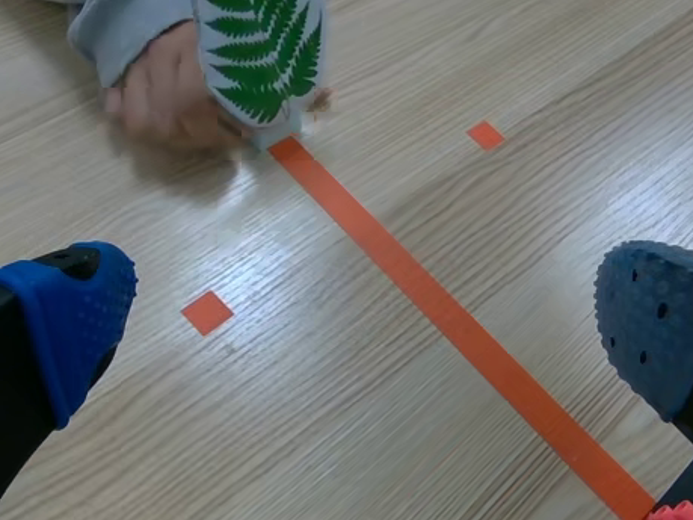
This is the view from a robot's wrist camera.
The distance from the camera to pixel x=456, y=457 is eleven inches.
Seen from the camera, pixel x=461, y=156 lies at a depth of fifteen inches.
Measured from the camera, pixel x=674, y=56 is seventeen inches away.
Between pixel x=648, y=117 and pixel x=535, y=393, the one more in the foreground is pixel x=535, y=393.
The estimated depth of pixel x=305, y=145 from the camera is fourteen inches.
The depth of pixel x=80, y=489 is ten inches.
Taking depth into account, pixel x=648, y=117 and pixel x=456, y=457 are eleven inches apart.
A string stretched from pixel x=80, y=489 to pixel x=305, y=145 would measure nine inches.
